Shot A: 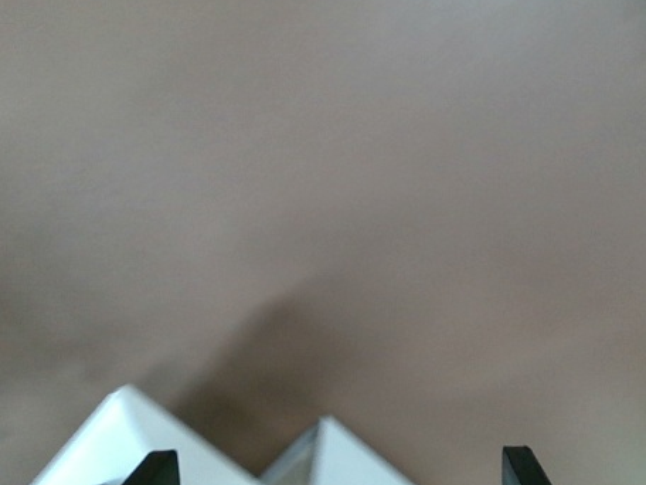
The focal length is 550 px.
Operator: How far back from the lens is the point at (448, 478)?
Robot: approximately 58.4 centimeters
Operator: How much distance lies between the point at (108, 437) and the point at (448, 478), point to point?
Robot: approximately 35.4 centimeters
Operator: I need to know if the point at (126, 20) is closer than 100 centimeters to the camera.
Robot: yes
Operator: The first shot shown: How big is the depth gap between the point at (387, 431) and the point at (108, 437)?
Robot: approximately 13.7 centimeters
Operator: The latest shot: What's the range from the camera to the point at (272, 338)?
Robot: approximately 56.5 centimeters
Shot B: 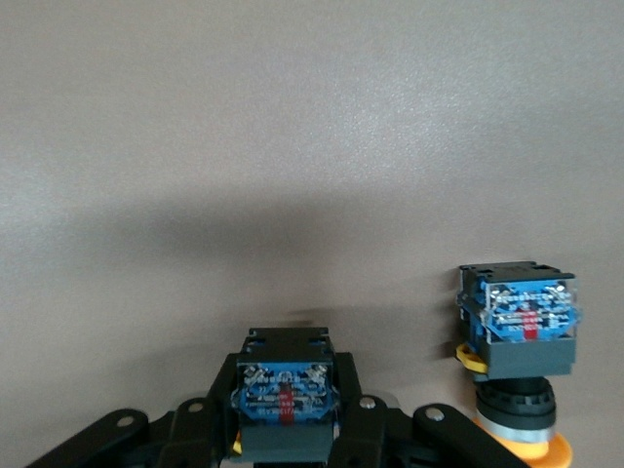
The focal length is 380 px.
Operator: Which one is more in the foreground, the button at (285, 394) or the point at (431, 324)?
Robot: the button at (285, 394)
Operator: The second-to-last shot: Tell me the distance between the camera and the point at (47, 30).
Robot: approximately 51.4 centimeters
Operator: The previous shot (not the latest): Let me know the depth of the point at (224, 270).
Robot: approximately 55.2 centimeters
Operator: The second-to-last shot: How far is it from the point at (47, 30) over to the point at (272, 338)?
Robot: approximately 34.8 centimeters
